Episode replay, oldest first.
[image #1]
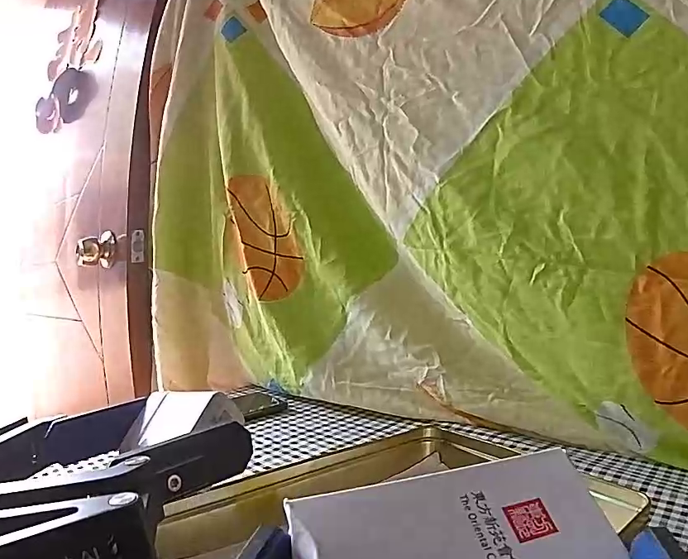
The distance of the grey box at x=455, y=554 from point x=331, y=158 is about 54.9cm.
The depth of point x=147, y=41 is 77.4cm.
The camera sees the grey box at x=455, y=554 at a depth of 9.5cm.
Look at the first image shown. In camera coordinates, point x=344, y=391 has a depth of 58.5cm.
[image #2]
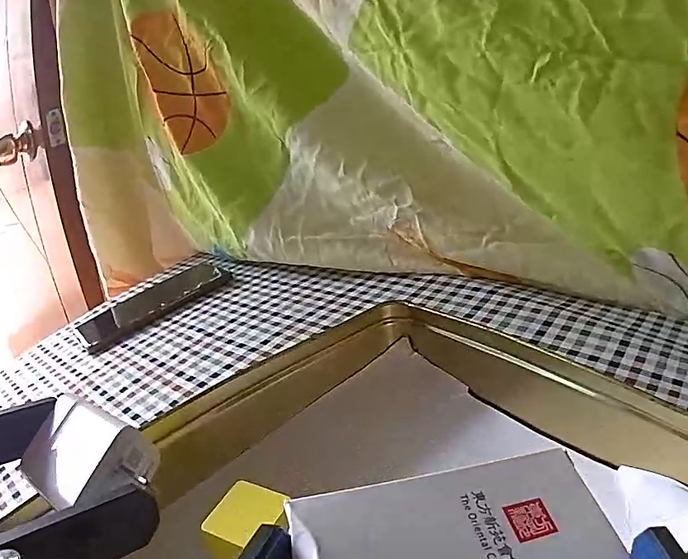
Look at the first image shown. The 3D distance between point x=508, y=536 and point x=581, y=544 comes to 1.8cm.
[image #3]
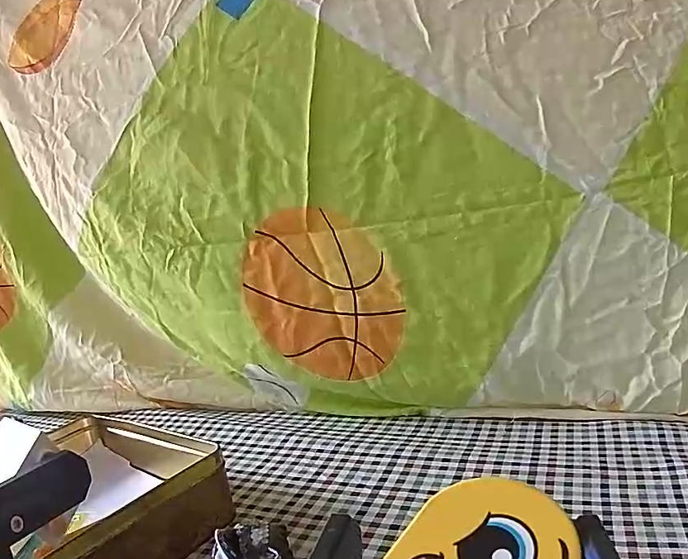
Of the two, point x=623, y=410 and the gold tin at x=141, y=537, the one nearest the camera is the gold tin at x=141, y=537.
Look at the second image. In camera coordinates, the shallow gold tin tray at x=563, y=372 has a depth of 20.5cm.
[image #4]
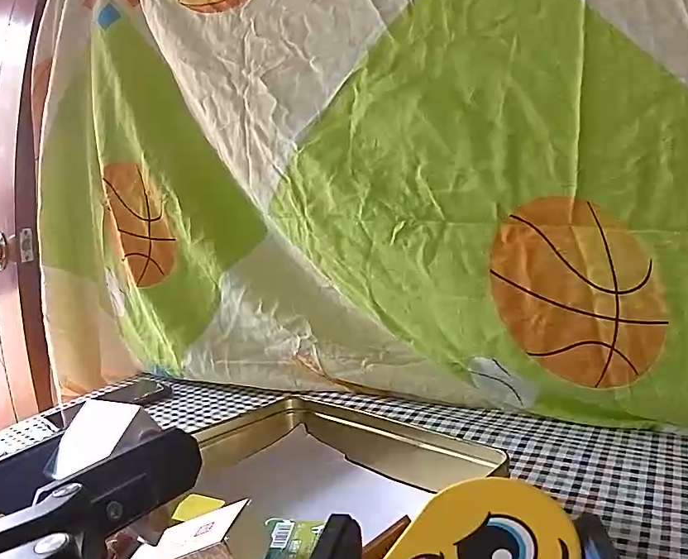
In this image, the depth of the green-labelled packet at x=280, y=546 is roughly 22.6cm.
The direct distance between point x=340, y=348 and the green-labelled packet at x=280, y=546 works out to 30.5cm.
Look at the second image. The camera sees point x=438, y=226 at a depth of 39.4cm.
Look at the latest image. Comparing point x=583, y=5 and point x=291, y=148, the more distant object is point x=291, y=148.
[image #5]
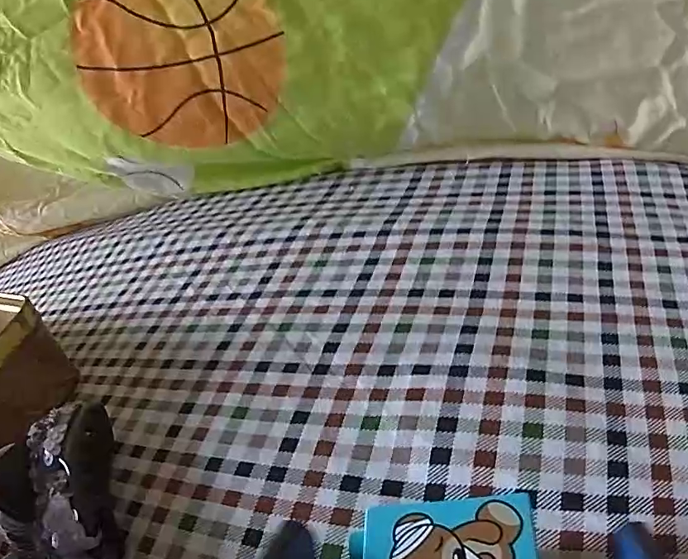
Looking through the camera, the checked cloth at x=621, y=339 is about 16.8cm away.
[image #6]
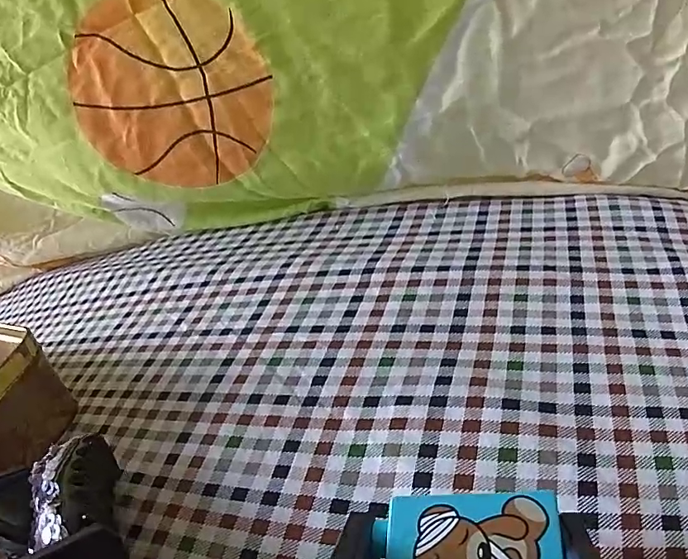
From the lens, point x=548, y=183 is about 30.9cm away.
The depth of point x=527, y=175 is 30.8cm.
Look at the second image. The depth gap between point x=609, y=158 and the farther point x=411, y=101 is 8.2cm.
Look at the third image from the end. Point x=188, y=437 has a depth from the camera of 13.7cm.
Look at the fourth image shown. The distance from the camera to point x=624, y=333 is 36.6cm.
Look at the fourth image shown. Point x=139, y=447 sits 12.4cm from the camera.
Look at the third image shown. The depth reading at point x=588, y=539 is 8.5cm.
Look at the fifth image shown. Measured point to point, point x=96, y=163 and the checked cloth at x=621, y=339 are 38.0cm apart.
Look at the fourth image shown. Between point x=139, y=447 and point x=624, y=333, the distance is 37.2cm.
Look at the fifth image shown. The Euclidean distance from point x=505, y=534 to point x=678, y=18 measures 28.3cm.
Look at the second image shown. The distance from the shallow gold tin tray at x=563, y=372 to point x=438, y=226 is 20.7cm.
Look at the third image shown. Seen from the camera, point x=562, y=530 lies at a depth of 8.8cm.
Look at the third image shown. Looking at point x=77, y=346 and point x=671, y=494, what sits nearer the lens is point x=671, y=494.
